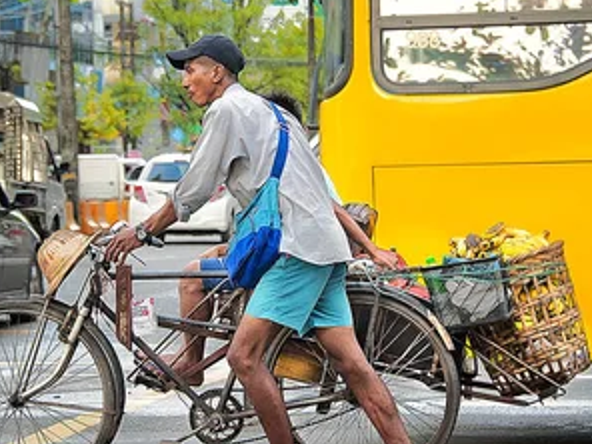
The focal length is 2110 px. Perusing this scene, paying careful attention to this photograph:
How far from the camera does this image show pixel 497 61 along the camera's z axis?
9.05 metres

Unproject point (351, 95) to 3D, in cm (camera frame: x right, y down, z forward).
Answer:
(24, -55, 921)

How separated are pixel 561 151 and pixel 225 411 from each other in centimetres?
211

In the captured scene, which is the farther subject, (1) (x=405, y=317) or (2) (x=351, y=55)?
(2) (x=351, y=55)

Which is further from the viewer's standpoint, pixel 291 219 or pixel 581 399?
pixel 581 399

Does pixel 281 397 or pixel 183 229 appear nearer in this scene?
pixel 281 397

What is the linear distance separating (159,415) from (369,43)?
2932 millimetres

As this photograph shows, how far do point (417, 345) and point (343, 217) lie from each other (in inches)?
23.2

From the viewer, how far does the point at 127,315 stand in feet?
25.3

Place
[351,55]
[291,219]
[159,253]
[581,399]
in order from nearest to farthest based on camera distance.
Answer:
[291,219] → [351,55] → [581,399] → [159,253]

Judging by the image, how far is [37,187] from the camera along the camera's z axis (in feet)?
117

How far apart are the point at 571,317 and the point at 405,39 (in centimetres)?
163

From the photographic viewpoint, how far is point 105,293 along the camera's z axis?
25.5 ft

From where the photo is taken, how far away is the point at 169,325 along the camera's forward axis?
782 cm

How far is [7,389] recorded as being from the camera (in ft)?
25.5

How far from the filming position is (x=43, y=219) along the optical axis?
34918mm

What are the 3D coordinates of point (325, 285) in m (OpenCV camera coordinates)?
(0.10, 0.22, 7.49)

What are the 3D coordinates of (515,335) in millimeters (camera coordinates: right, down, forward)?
(842, 435, 8110)

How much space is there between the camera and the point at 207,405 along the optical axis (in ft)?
25.4

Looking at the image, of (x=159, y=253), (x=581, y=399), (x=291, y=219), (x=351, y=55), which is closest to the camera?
(x=291, y=219)

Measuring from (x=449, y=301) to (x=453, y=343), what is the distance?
6.9 inches

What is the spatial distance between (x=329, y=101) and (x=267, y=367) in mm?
2153

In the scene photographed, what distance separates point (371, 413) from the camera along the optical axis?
7536 millimetres
